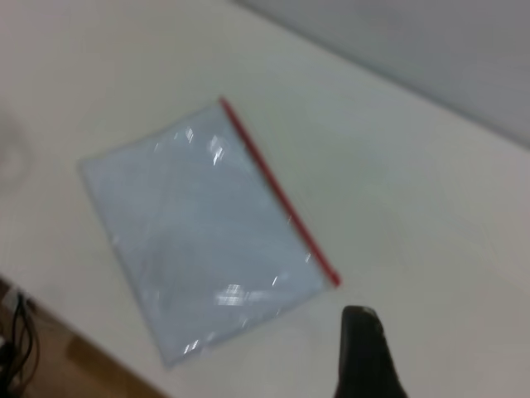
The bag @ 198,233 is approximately 23.0cm in width.
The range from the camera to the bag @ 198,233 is 65.8cm.
